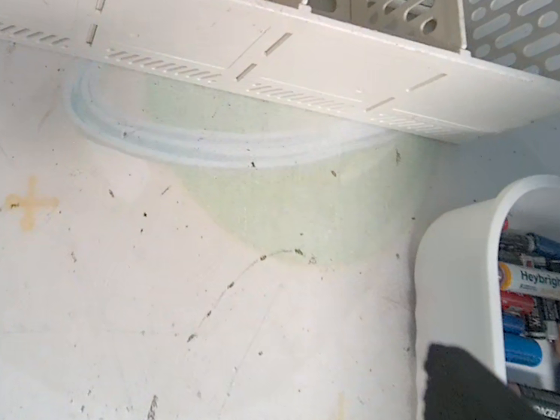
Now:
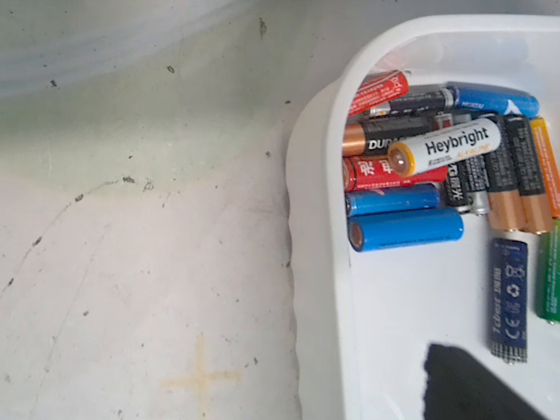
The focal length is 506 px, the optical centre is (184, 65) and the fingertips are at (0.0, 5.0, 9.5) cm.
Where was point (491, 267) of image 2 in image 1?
[559, 386]
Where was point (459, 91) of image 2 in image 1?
[537, 239]
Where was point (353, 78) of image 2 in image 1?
[502, 206]
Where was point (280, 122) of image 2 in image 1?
[408, 233]
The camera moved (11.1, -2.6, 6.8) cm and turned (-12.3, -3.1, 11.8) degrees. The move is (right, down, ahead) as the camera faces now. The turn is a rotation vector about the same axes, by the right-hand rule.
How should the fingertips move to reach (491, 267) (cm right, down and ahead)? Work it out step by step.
In image 1: (559, 386)
Lens distortion: small
Without the rotation = (559, 386) rotated by (12.3, 3.1, -11.8) degrees = (612, 182)
Parallax in x = 612 − 491 = 121 px
Pixels from centre = 612 − 184 = 428 px
Depth = (focal length × move right − pixels from centre × move ahead) / parallax = (506 × 11.1 − 428 × 6.8) / 121 = (5616.6 − 2910.4) / 121 = 2706.2 / 121 = 22.4 cm
Right of the camera ≈ 13.6 cm
Down from the camera ≈ 8.3 cm
From the fingertips = (right, down, depth) − fingertips = (13.6, 8.3, 22.4) − (0.0, 5.0, 9.5) = (13.6, 3.3, 12.9) cm
Between the fingers? no
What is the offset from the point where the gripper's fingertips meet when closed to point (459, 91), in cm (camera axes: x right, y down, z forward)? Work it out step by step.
In image 1: (537, 239)
Lens distortion: small
Without the rotation = (537, 239) rotated by (12.3, 3.1, -11.8) degrees = (584, 52)
Parallax in x = 584 − 459 = 125 px
Pixels from centre = 584 − 184 = 400 px
Depth = (focal length × move right − pixels from centre × move ahead) / parallax = (506 × 11.1 − 400 × 6.8) / 125 = (5616.6 − 2720) / 125 = 2896.6 / 125 = 23.2 cm
Right of the camera = (x − centre x) × depth / focal length = (459 − 184) × 23.2 / 506 = 12.6 cm
Down from the camera = (y − centre y) × depth / focal length = (91 − 65) × 23.2 / 506 = 1.2 cm
From the fingertips = (right, down, depth) − fingertips = (12.6, 1.2, 23.2) − (0.0, 5.0, 9.5) = (12.6, -3.8, 13.7) cm
Between the fingers? no
